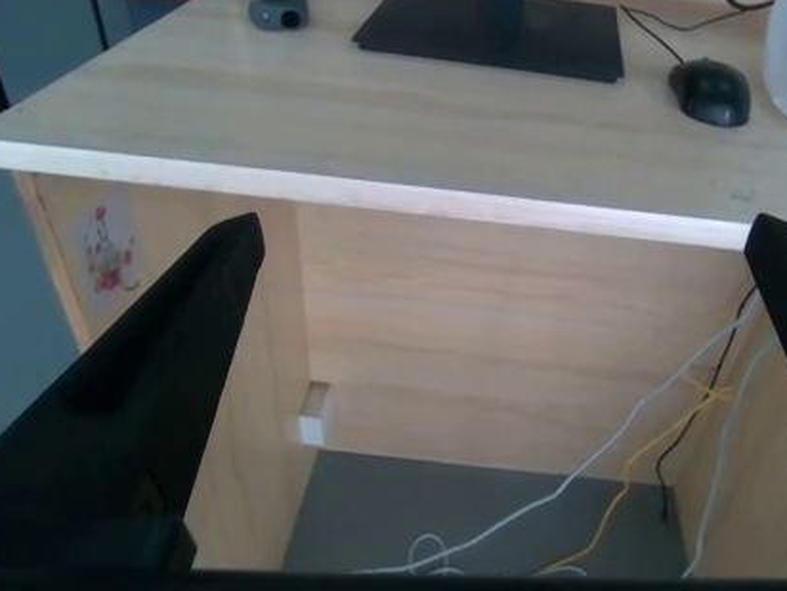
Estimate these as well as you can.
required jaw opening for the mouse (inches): 2.1
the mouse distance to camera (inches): 18.2
